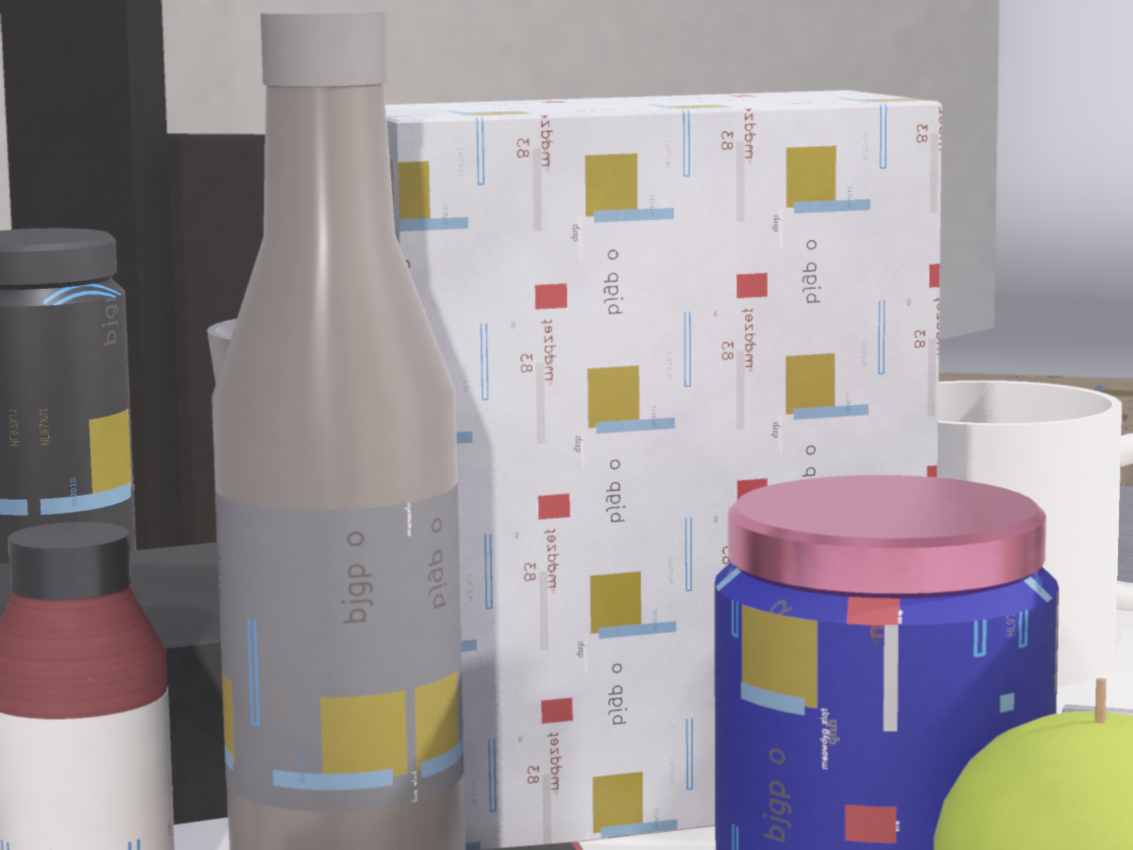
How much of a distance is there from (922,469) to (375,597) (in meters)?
0.19

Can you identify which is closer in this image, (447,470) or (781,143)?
(447,470)

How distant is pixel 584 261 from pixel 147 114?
6.865 feet

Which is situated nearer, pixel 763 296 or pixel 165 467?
pixel 763 296

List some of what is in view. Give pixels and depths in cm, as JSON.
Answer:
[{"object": "bottle", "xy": [81, 698], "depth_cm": 65.0}]

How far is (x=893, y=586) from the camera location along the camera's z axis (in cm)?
63.1

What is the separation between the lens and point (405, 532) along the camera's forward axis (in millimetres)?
635

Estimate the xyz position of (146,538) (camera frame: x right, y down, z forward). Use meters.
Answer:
(-0.441, 0.120, 2.776)

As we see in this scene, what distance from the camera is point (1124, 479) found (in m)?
4.22

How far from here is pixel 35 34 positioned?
270.9 centimetres

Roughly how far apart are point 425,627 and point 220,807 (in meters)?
0.15

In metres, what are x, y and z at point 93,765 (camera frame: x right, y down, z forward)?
(-0.117, 0.084, 0.653)

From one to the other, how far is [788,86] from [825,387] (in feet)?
14.79

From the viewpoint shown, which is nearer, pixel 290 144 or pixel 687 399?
pixel 290 144

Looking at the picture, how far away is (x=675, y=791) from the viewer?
0.74 m

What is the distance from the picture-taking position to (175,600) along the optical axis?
2.614 feet

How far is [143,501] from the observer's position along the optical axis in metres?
2.77

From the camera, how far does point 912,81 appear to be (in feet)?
18.10
